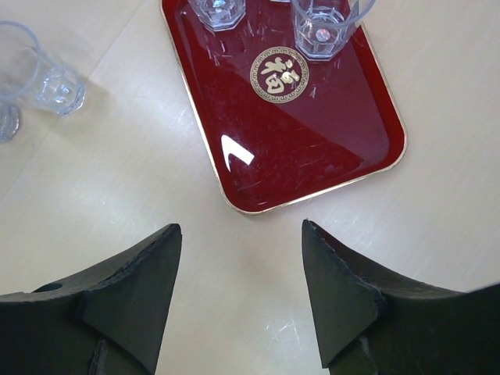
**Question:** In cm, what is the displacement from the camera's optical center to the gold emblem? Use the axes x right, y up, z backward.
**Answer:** (2.7, 11.3, -29.2)

